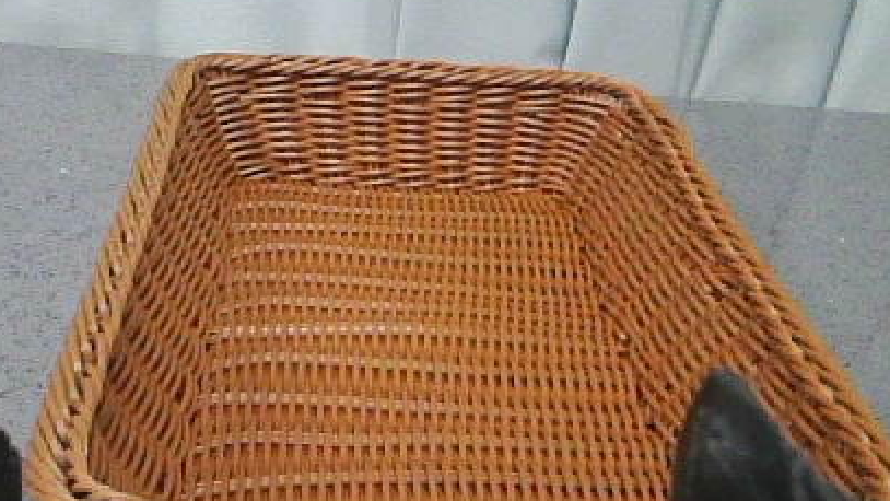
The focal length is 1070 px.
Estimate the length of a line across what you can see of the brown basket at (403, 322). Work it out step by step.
Actual span: about 24.2 cm
Edge pixels: (66, 343), (821, 343)
Apparent span = 821 - 66 = 755 px
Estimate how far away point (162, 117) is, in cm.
47.0
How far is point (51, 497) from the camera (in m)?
0.261
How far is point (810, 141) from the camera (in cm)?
69.7
